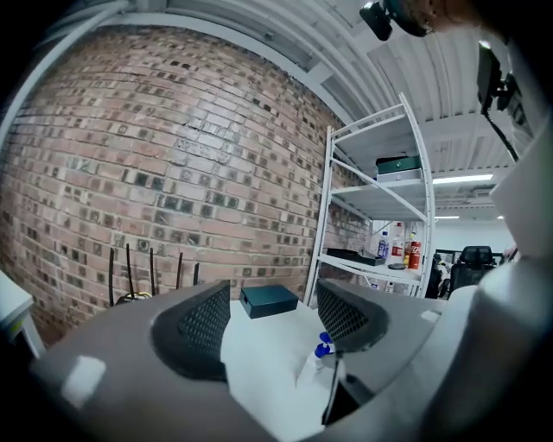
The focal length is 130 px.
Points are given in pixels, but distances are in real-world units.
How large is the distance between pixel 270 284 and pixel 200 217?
1.566ft

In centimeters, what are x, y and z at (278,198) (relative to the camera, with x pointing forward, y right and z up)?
(67.1, 1.1, 10.3)

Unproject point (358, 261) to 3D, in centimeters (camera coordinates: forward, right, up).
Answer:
(60.8, 43.3, -22.6)

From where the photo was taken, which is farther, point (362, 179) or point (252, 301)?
point (362, 179)

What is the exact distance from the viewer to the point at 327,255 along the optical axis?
0.748m

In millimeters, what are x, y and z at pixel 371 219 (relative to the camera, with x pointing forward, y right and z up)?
(1300, 1093, -12)

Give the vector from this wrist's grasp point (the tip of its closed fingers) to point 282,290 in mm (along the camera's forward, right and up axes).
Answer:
(497, 25, -309)

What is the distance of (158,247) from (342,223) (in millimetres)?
1183

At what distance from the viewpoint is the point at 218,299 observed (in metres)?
0.073

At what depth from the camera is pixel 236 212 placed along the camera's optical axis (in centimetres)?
55.2

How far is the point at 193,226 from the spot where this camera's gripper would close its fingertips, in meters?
0.480

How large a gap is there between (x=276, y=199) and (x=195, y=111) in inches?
22.57

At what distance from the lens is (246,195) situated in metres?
0.578

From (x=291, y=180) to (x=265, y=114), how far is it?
1.363 feet

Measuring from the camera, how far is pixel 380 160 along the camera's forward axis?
62.0cm

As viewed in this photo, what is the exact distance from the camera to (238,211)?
55.8 centimetres

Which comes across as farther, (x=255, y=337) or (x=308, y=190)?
(x=308, y=190)

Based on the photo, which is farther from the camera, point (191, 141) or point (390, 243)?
point (390, 243)

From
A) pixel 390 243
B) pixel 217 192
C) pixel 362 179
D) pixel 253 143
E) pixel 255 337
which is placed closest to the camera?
pixel 255 337

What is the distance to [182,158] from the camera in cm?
42.3

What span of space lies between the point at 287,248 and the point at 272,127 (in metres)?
0.686

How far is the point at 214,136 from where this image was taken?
48.7 cm

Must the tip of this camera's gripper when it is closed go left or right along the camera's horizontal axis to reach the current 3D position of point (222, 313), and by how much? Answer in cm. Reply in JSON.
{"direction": "left", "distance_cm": 4.6}

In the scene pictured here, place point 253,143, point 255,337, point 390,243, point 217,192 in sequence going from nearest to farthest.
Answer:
1. point 255,337
2. point 217,192
3. point 253,143
4. point 390,243

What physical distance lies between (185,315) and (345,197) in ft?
3.139

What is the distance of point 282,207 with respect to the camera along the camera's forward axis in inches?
26.97

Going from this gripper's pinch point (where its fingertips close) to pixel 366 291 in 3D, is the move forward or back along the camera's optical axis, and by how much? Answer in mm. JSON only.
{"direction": "back", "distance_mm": 51}
